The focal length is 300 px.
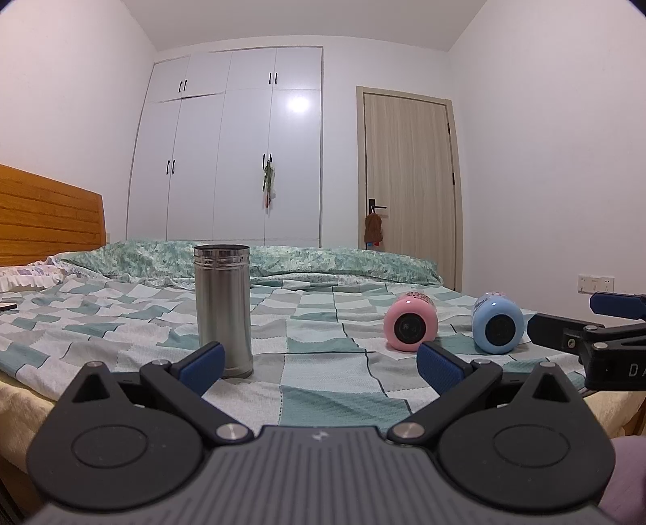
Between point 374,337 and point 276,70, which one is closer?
point 374,337

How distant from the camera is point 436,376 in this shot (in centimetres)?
11.9

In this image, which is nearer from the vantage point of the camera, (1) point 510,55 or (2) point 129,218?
(1) point 510,55

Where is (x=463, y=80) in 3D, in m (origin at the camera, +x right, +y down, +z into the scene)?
(1.325, -1.780, 2.194)

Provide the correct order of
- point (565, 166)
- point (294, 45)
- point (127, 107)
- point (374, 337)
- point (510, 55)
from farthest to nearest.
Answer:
point (294, 45) > point (127, 107) > point (510, 55) > point (565, 166) > point (374, 337)

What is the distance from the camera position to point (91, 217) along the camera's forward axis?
1.676 meters

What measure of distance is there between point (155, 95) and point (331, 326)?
2988 millimetres

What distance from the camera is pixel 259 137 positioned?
2330 millimetres

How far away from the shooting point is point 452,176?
2.441 meters

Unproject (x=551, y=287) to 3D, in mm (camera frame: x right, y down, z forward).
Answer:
(1367, 102, 1418)

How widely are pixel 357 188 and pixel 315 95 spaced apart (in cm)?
93.9

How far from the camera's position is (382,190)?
2407 millimetres

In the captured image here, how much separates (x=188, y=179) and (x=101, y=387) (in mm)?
2612

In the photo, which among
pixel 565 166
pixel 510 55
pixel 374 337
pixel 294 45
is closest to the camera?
pixel 374 337

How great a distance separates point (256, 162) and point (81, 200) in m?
1.429

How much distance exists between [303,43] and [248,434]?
10.448 ft

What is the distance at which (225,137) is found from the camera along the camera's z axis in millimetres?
2314

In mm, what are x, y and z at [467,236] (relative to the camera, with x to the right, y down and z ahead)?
(1283, -294, 2434)

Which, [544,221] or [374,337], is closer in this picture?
[374,337]

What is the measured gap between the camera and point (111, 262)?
1.174m

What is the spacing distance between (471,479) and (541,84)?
2.184 metres

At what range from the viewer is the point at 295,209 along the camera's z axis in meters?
2.369

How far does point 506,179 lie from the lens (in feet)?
6.011
